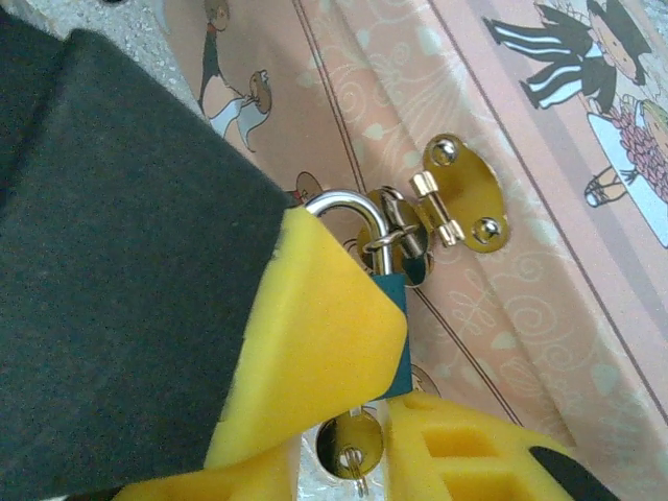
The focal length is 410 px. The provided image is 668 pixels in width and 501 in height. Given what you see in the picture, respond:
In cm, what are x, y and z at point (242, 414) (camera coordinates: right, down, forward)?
(-1.2, 2.1, 5.2)

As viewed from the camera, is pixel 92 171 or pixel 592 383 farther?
pixel 592 383

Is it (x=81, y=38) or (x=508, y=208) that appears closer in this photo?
(x=81, y=38)

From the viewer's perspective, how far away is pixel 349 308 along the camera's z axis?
6.2 centimetres

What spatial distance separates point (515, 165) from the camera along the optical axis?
8.3cm

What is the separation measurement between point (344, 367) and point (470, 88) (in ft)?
0.20

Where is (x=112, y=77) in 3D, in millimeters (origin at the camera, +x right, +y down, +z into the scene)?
(-27, -21, 49)

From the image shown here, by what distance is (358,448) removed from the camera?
81mm

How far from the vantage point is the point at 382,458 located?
85 millimetres

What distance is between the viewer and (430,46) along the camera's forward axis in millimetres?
86

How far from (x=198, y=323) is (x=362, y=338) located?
2.7 cm

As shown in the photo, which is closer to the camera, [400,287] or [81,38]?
[81,38]

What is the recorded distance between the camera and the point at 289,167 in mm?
138

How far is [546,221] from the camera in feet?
0.27

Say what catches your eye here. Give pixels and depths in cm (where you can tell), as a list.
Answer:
- tin (543, 209)
- padlock (399, 380): 8.0 cm
- brass hinge plate (464, 204): 9.0 cm
- key (350, 449): 8.0 cm

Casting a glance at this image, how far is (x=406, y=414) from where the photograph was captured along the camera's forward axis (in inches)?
2.94
